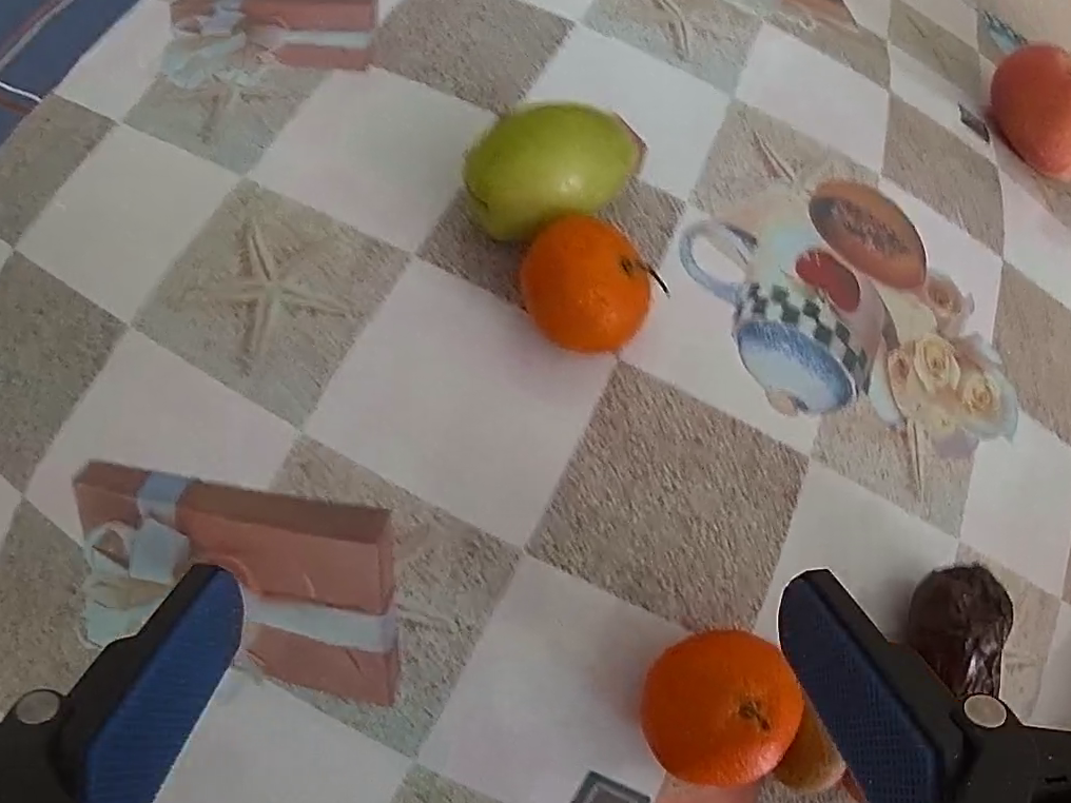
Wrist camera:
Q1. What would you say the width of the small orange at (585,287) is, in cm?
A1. 3.4 centimeters

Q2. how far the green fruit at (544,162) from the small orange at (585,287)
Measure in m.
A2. 0.035 meters

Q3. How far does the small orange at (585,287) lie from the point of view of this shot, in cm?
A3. 15.4 centimeters

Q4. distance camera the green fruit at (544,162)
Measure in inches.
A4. 6.3 inches

